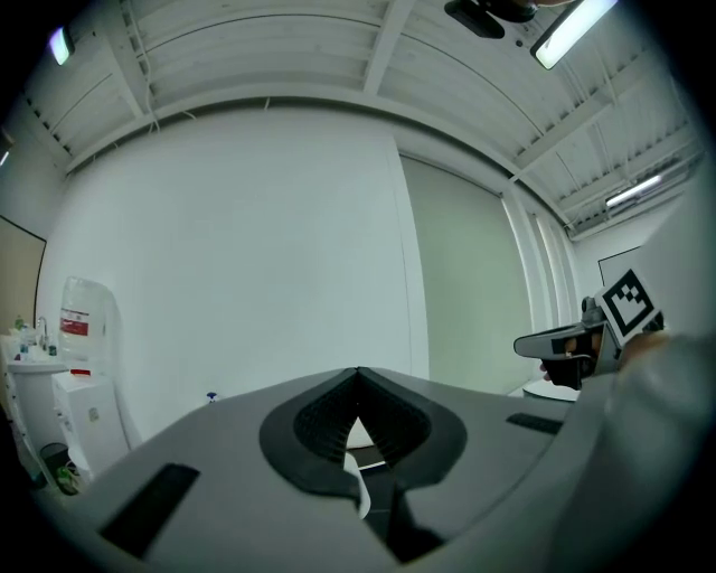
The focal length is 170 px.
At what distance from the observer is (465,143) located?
1.078 metres

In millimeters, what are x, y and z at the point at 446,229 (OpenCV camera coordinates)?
(606, -383, 1028)

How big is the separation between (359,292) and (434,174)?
120.5cm

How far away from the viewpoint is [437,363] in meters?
0.832

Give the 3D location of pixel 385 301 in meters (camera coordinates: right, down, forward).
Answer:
(0.116, 0.060, 0.677)

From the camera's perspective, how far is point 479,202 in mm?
1229

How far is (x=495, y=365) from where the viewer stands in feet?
3.090

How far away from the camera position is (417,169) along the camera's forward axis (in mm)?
1091

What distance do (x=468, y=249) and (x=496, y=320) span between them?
560 millimetres

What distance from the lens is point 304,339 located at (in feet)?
1.891

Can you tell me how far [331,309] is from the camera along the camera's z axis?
62.0cm

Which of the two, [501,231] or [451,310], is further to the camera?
[501,231]

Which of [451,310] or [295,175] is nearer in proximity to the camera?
[295,175]

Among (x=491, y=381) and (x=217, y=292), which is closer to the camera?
(x=217, y=292)

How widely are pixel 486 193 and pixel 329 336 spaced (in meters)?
1.913

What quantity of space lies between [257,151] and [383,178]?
0.688 m

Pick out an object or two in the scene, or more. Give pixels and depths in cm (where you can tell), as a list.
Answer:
- water dispenser [84,416]
- red-labelled container [77,325]
- plain white wall [246,257]: 57.6 cm

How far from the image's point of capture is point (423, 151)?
1.091 meters
